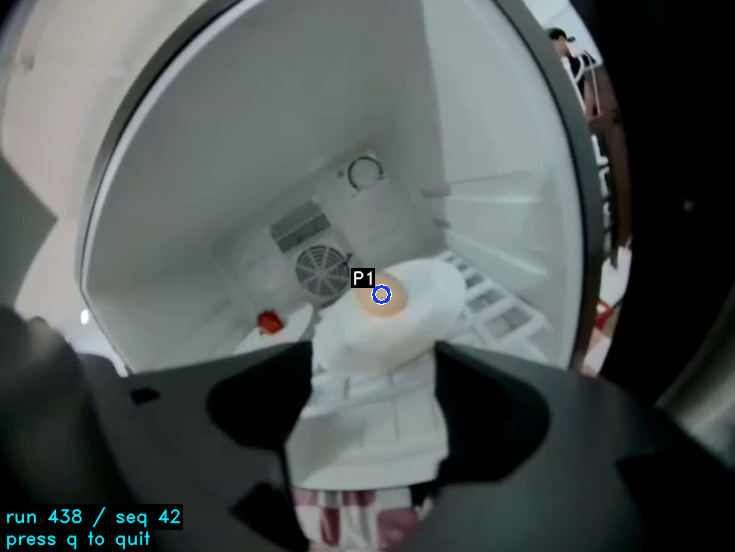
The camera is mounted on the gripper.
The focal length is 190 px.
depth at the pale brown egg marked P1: 16 cm
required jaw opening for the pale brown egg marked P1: 4 cm
